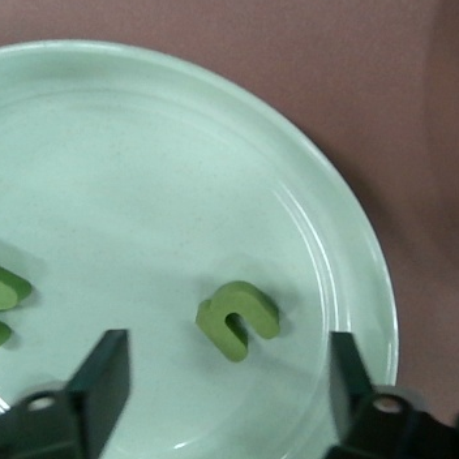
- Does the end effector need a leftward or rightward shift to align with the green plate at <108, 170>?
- left
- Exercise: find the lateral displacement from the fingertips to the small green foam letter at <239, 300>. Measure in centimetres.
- 0.3 centimeters to the right
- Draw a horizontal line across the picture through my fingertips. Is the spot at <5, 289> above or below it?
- above
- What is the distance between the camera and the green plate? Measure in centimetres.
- approx. 17.3 centimeters
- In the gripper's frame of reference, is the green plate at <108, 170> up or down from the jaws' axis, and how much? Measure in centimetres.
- 6.5 centimeters up
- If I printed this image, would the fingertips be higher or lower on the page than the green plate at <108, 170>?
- lower
